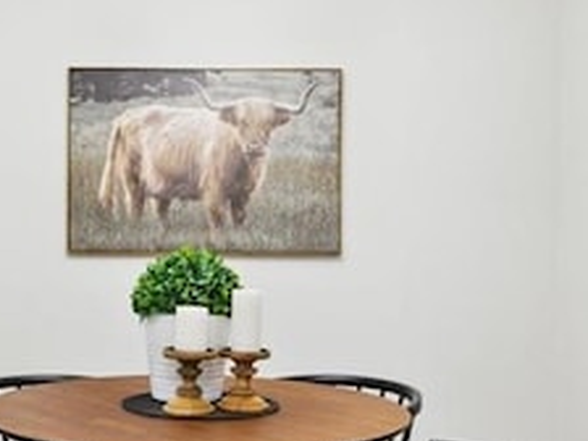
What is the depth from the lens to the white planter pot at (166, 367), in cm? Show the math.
Edges: (140, 329), (229, 329)
Real size parallel to the image plane: about 22.5 cm
Size in the image = 229 - 140 = 89 px
Focal length: about 890 px
Distance = focal length * real size / size in the image = 890 * 22.5 / 89 = 225.0 cm
